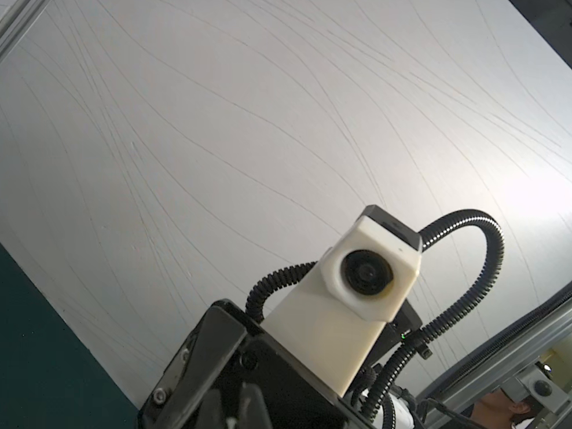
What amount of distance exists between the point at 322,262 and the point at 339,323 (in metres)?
0.027

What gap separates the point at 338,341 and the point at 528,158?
0.661 m

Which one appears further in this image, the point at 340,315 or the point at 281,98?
the point at 281,98

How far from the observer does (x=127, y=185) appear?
72.3 centimetres

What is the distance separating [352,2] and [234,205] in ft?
1.283

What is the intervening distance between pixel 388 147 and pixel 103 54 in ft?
1.812

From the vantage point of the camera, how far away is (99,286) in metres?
0.749

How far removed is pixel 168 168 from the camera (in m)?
0.719

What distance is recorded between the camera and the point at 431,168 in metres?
0.718

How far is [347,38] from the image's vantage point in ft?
2.264

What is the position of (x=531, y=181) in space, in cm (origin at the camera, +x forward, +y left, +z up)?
(72.0, -39.8, 5.4)

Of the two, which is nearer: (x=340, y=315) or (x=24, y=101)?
(x=340, y=315)

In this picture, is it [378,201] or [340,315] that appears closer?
[340,315]

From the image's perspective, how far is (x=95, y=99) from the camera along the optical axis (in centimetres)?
70.2

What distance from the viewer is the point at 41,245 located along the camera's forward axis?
0.738 metres

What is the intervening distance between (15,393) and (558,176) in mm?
909

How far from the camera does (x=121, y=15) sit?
0.682 metres

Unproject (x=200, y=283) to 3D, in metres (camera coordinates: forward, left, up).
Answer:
(0.747, 0.170, -0.123)

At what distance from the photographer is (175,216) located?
730 mm

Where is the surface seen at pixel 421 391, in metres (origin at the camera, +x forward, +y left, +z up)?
(0.770, -0.236, -0.296)

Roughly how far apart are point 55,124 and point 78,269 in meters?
0.277
